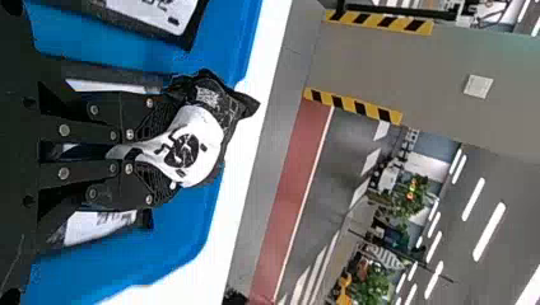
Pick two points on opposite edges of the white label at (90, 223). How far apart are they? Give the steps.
Real span ~ 6.0 cm
Edges: (66, 230), (135, 213)
Apparent span = sqrt((135 - 66)**2 + (230 - 213)**2) = 71 px
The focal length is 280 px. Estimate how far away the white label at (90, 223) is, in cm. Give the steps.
Depth = focal length * real span / apparent span = 280 * 6.0 / 71 = 23.7 cm
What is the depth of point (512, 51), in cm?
164.1
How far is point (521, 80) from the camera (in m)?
1.630
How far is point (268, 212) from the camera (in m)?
2.572
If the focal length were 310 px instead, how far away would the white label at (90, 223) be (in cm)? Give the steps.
Depth = focal length * real span / apparent span = 310 * 6.0 / 71 = 26.2 cm
